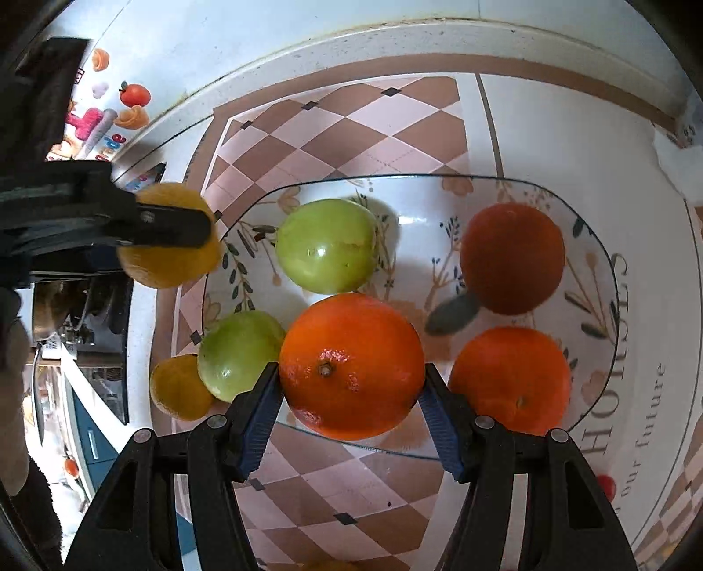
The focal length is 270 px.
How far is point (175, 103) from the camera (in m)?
0.263
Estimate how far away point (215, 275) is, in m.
0.192
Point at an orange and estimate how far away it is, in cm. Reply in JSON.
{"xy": [352, 359], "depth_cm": 9.0}
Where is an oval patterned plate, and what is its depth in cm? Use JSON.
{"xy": [423, 215], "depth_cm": 15.8}
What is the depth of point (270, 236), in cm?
19.6
